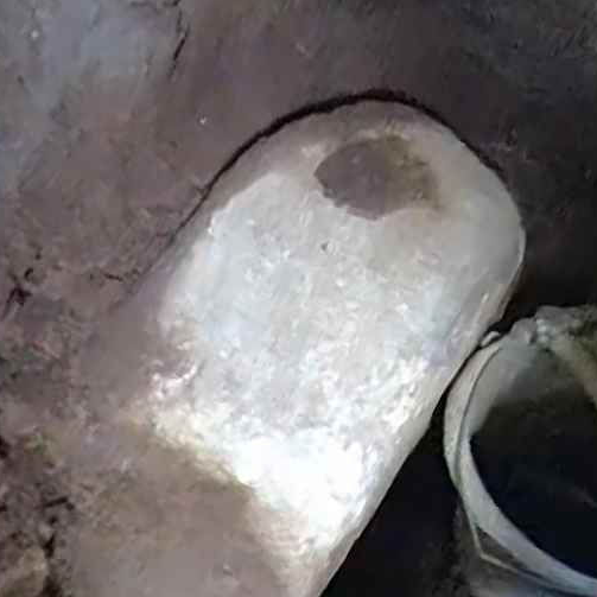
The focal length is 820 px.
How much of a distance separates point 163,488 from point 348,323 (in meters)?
0.186

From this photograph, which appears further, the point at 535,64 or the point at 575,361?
the point at 535,64

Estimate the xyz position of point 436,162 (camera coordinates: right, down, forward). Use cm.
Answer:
(9.6, -9.4, 57.5)

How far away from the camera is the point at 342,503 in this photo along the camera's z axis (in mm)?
566

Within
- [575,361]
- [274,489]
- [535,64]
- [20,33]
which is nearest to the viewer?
[20,33]

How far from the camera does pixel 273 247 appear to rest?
577 mm

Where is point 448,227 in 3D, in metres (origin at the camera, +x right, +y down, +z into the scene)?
(0.100, -0.047, 0.547)

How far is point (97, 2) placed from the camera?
1.765 feet

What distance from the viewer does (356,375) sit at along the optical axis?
552 millimetres

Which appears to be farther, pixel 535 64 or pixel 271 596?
pixel 535 64

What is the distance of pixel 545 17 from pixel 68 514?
544 mm

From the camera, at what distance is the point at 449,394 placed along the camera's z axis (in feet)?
2.109

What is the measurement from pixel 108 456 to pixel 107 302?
118 mm

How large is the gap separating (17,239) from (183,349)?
0.439 ft

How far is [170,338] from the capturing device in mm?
607

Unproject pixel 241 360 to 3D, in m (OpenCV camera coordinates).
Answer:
(-0.040, 0.044, 0.583)

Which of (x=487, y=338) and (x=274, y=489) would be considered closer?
(x=274, y=489)

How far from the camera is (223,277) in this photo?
593 millimetres

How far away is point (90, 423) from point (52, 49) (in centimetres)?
26.2

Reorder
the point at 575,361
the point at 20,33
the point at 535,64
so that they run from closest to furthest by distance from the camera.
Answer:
the point at 20,33 → the point at 575,361 → the point at 535,64

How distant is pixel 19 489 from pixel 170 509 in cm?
10.6

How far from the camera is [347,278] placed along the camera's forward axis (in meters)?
0.557

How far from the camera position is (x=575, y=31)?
0.683 m
